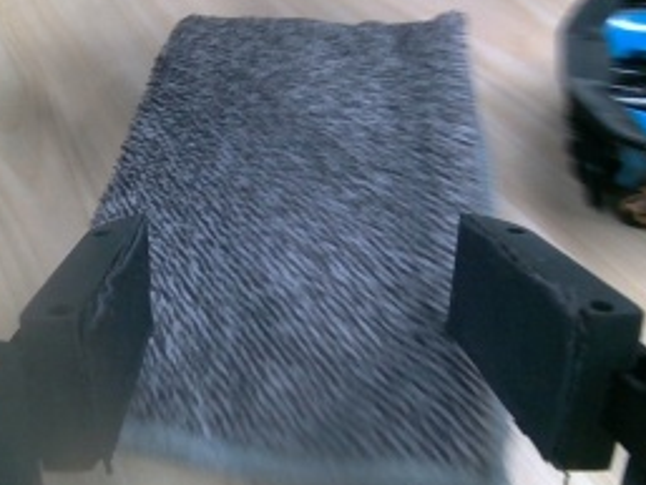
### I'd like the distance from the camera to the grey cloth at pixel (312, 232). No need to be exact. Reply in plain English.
Measured from the camera, the grey cloth at pixel (312, 232) is 15 centimeters away.

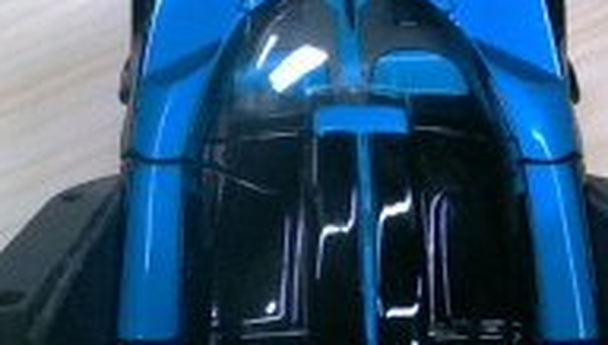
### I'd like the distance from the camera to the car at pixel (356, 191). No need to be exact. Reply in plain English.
Measured from the camera, the car at pixel (356, 191) is 8 centimeters away.

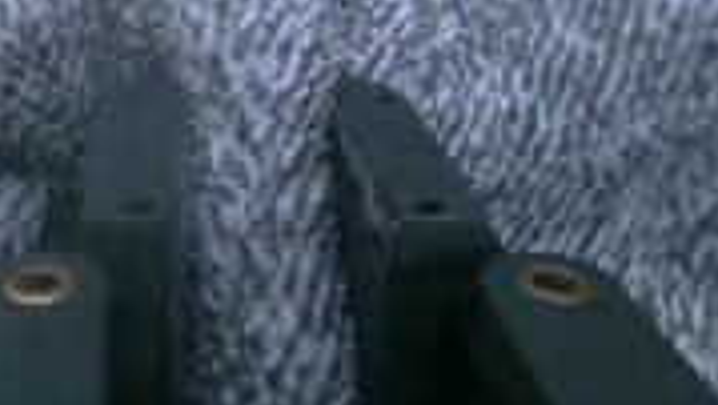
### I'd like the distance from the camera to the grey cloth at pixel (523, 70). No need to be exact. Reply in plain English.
Measured from the camera, the grey cloth at pixel (523, 70) is 10 centimeters away.

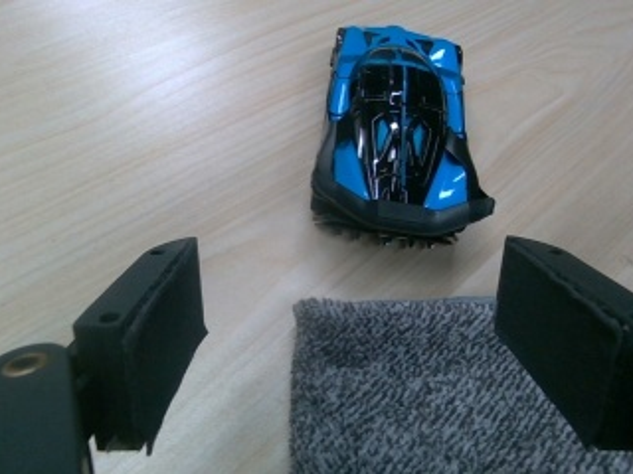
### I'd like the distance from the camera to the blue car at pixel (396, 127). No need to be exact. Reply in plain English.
Measured from the camera, the blue car at pixel (396, 127) is 18 centimeters away.

